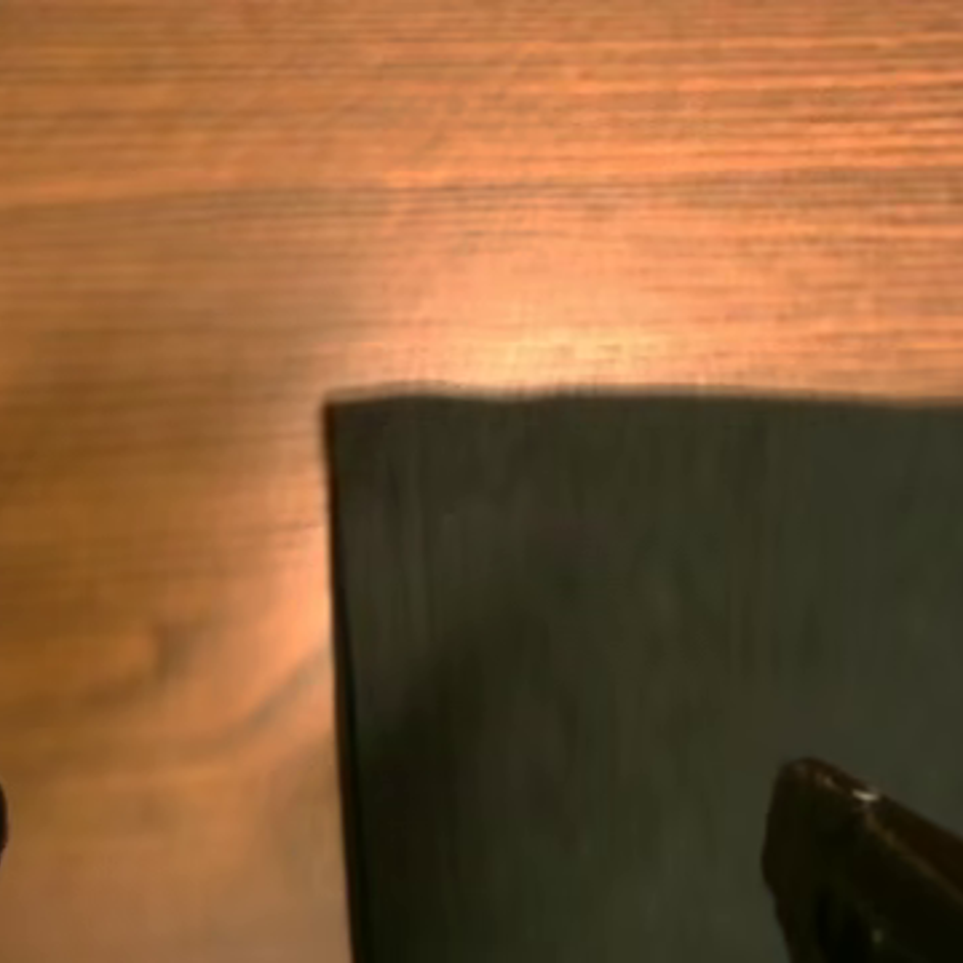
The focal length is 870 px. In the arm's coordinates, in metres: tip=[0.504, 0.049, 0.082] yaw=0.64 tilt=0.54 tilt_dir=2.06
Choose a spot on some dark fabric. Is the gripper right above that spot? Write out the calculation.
Dark fabric: at (683, 589)
Spot straight below the gripper: (342, 681)
Offset right in the image ~ 0.072 m
Offset up in the image ~ 0.018 m
Image right, in the arm's axes = (cos(yaw), sin(yaw)) = (cos(0.64), sin(0.64)) = (0.802, 0.597)
Image up, in the arm's axes = (-sin(yaw), cos(yaw)) = (-0.597, 0.802)
Move = offset right * image right + offset up * image up = 0.072 * (0.802, 0.597) + 0.018 * (-0.597, 0.802) = (0.047, 0.057) m
New position = tip + move = (0.504, 0.049) + (0.047, 0.057) = (0.551, 0.106) m
Distance to move = sqrt(0.047**2 + 0.057**2) = 0.074 m
Lined up (within 0.02 m)? 0.074 >= 0.02, so no
